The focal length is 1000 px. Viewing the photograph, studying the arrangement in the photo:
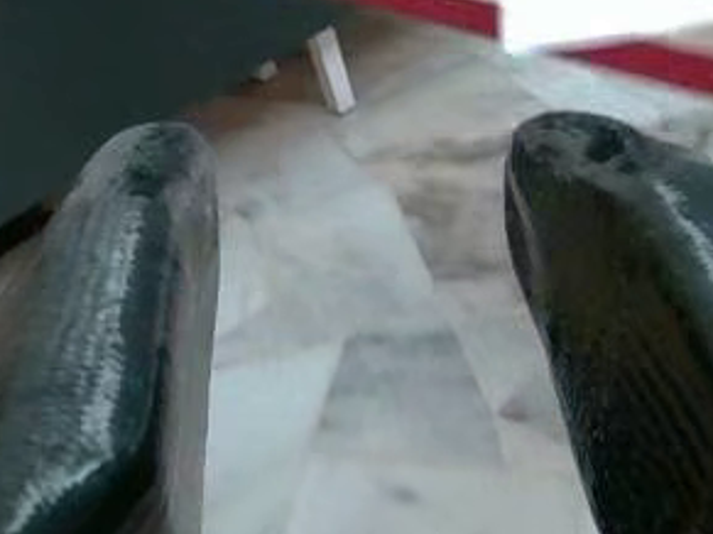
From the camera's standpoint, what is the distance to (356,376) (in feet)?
4.195

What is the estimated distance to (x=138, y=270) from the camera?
0.067 meters

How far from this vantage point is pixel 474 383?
122.2cm

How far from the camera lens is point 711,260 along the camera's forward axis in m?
0.066

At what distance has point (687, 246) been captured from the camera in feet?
0.222

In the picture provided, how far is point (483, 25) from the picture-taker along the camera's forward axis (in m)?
0.384

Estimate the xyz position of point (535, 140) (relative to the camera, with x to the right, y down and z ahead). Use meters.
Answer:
(0.016, -0.011, 0.092)

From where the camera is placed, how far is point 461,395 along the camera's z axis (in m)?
1.213

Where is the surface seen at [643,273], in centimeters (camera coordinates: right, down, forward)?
(1.9, 0.0, 6.9)

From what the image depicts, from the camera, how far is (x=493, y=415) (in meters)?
1.180

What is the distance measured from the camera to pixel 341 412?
1.239 meters

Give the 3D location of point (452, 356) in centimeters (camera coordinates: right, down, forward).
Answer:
(11.7, 11.3, 126.5)
